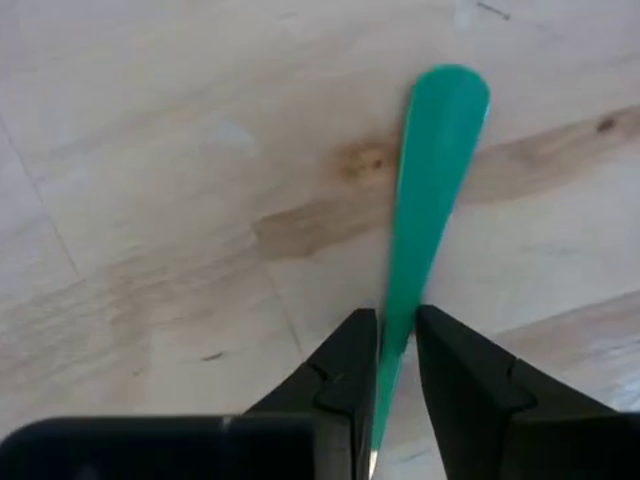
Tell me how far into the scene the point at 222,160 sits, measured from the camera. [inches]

4.1 in from the camera.

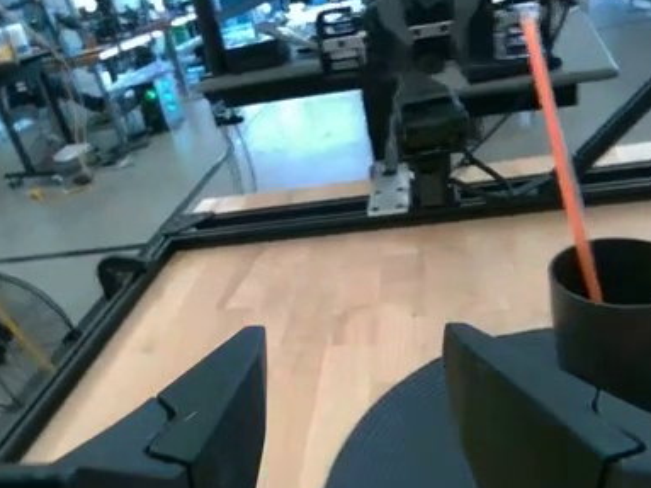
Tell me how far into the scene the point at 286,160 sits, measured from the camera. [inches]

131.7 in from the camera.

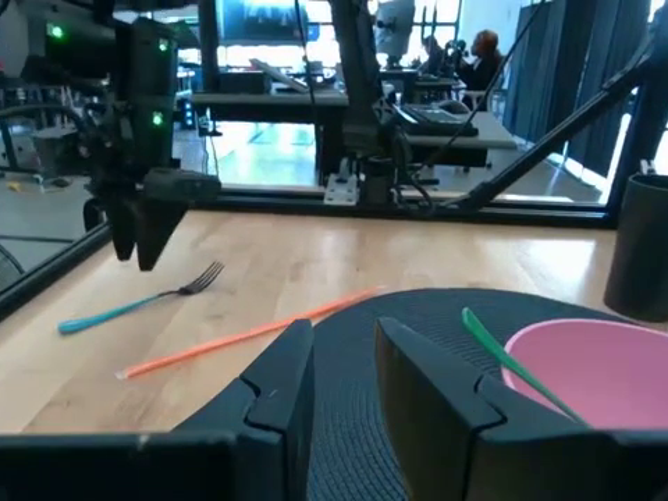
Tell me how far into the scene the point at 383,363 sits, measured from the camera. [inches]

3.9 in from the camera.

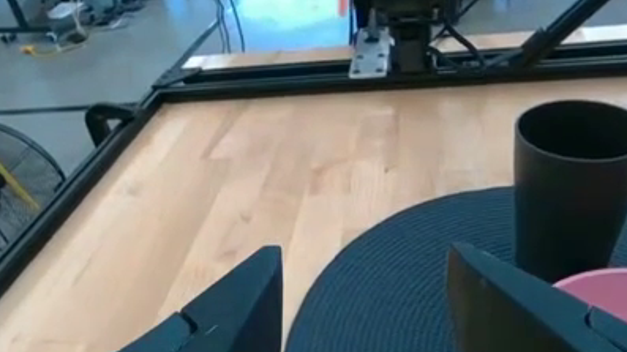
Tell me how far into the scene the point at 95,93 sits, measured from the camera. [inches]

122.9 in from the camera.

